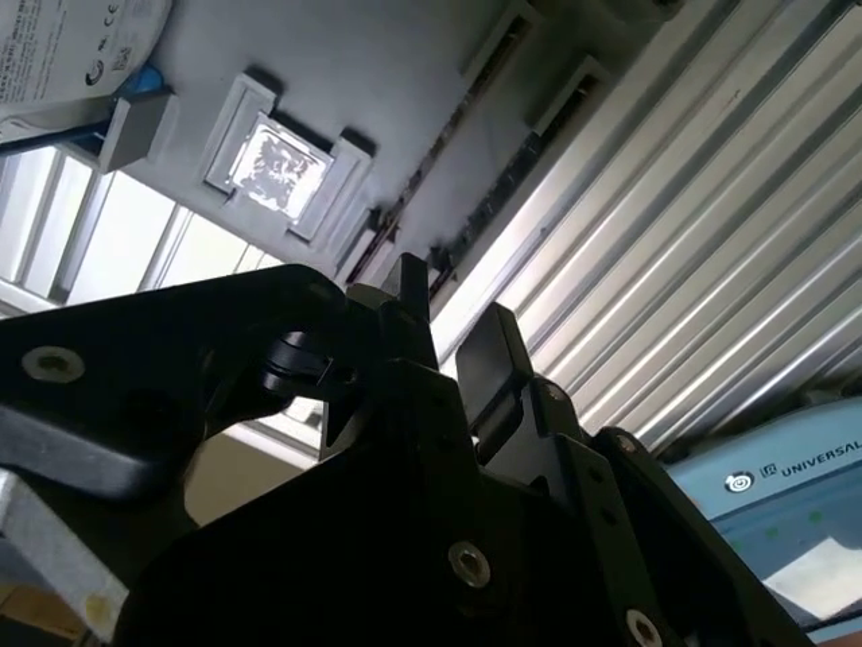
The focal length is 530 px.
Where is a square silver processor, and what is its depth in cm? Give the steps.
Location: (279, 169)
Endpoints: (243, 148), (315, 192)
Size in the image = √((315 - 243)² + (192 - 148)²) = 84 px
Real size ≈ 3.6 cm
Distance = focal length · real size / size in the image = 530 · 3.6 / 84 = 22.7 cm
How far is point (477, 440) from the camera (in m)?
0.128
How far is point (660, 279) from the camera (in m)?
0.288
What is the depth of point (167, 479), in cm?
6.6
